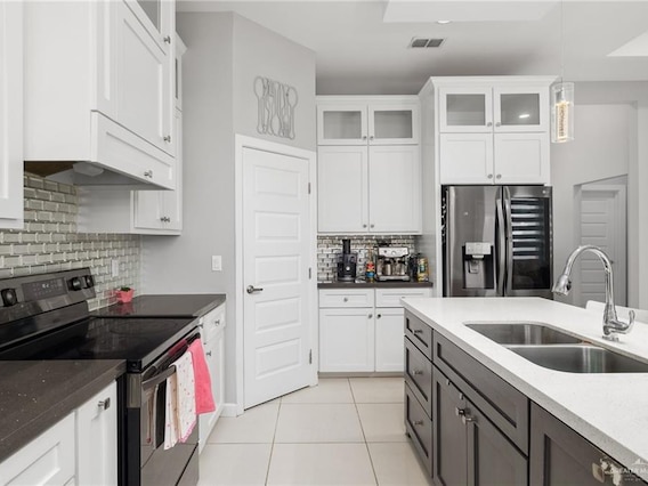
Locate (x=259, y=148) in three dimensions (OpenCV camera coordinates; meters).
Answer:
(-0.52, -0.75, 3.23)

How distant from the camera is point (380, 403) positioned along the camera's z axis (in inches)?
131

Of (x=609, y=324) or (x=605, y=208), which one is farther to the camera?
(x=605, y=208)

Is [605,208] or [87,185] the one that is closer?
[87,185]

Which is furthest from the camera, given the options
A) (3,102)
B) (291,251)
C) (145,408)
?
(291,251)

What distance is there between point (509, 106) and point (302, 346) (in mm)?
2906

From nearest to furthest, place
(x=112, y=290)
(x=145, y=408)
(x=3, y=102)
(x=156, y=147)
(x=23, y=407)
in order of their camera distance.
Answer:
(x=23, y=407) < (x=3, y=102) < (x=145, y=408) < (x=156, y=147) < (x=112, y=290)

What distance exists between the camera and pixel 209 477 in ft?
7.37

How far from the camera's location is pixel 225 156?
3083 mm

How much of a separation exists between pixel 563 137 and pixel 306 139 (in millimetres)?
2068

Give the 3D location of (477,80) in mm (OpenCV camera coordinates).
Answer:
(1391, -1479, 3748)

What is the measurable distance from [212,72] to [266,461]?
2.74 metres

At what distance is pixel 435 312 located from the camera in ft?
7.18

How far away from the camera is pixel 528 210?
12.3 ft

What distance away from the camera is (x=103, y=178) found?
77.0 inches

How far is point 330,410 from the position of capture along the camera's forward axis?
317cm

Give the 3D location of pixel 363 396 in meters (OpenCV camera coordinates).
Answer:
(0.33, 1.31, 3.47)

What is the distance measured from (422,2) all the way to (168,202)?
2186 mm

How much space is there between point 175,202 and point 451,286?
246 centimetres

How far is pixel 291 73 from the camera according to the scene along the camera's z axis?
350cm

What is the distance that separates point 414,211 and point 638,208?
7.91 feet

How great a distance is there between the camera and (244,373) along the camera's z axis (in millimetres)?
3121

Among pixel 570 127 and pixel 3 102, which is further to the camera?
pixel 570 127
